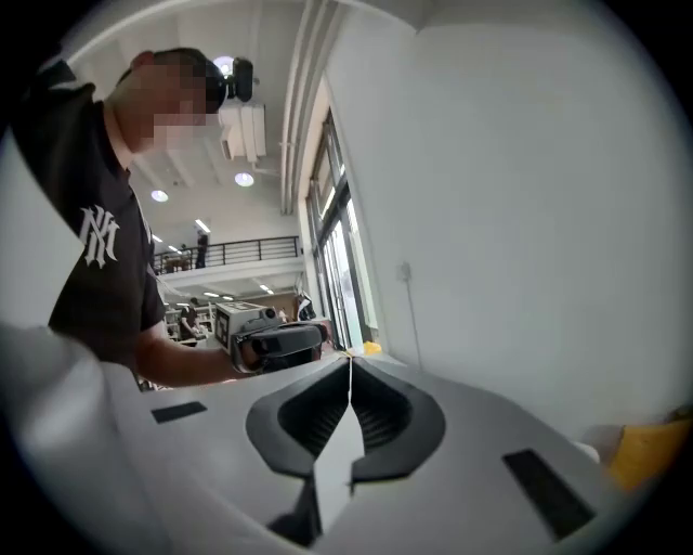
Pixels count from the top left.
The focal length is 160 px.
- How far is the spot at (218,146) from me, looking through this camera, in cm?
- 309.3 centimetres
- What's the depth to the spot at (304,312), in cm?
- 394.8 centimetres
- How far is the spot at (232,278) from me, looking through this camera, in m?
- 4.456 metres
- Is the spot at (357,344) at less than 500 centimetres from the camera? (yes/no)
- yes
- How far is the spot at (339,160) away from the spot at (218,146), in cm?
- 401.8 centimetres
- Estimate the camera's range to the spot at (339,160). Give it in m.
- 2.287 metres
